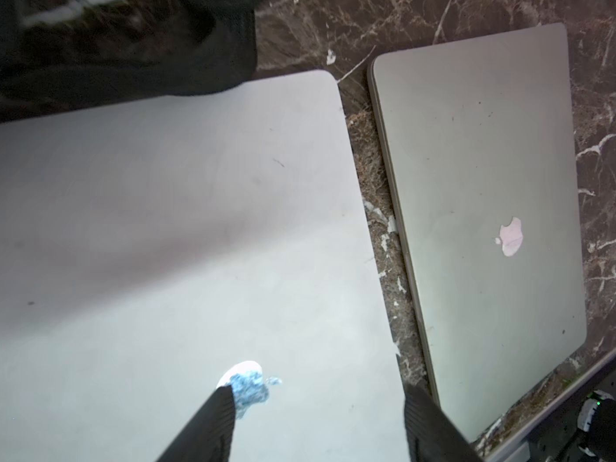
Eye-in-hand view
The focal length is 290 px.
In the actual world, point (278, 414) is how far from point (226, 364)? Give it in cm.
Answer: 4.6 cm
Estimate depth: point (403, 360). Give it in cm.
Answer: 22.9 cm
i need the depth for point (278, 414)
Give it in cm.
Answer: 17.8 cm
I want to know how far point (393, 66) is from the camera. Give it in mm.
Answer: 195 mm
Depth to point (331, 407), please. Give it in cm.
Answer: 19.2 cm
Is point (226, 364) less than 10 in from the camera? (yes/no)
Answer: yes
